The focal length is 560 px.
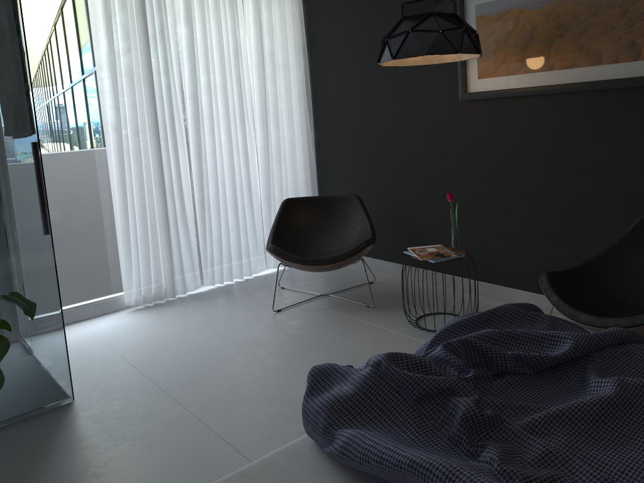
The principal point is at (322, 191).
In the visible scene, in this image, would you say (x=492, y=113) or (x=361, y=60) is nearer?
(x=492, y=113)

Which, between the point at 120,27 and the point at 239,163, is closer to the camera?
the point at 120,27

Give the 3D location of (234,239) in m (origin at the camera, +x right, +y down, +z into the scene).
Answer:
(-0.72, 0.39, 4.56)

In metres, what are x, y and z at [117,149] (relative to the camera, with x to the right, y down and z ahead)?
(-1.43, -0.29, 3.90)

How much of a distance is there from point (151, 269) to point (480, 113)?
2.60 meters

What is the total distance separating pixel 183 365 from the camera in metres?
3.04

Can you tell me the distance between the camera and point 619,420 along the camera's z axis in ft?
4.31

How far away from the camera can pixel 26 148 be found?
253 cm

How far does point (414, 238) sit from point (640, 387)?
286cm

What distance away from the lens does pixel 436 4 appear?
2987 millimetres

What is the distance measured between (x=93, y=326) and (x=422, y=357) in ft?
9.71

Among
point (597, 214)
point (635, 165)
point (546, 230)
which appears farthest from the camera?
point (546, 230)

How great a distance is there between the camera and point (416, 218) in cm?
419

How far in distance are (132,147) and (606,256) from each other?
3119 mm

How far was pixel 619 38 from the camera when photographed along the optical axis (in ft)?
9.54

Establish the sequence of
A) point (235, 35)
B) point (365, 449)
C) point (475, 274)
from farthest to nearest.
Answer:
point (235, 35)
point (475, 274)
point (365, 449)

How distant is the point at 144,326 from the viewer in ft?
12.1

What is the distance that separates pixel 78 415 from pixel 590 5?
3.32 metres

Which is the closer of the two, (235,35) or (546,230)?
(546,230)

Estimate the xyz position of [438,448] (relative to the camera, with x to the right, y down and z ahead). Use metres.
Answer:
(0.26, 0.57, 1.24)

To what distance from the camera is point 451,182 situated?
12.8 ft

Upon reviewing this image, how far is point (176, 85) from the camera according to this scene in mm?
4168

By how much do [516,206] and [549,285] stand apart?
0.96m
